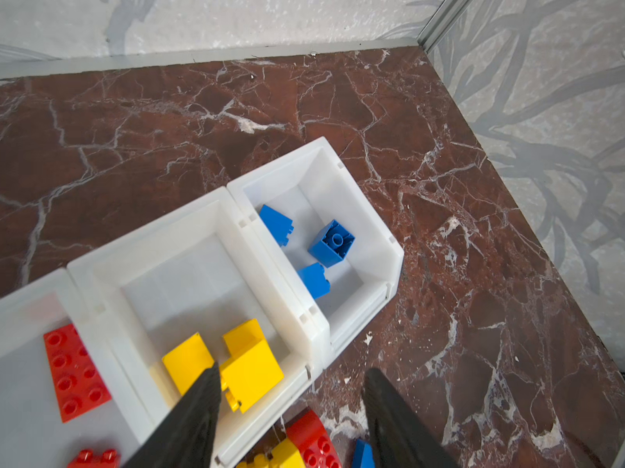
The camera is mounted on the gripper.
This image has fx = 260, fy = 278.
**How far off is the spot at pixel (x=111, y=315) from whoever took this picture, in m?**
0.163 meters from the camera.

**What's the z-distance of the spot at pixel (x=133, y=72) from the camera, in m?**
The spot at pixel (x=133, y=72) sits about 0.302 meters away.

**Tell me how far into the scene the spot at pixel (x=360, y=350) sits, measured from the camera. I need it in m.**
Its depth is about 0.311 meters.

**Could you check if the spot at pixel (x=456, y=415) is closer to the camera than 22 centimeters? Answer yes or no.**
No

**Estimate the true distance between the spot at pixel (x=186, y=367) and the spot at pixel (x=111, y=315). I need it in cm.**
approx 7.5 centimeters

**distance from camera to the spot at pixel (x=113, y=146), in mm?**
About 268 millimeters.

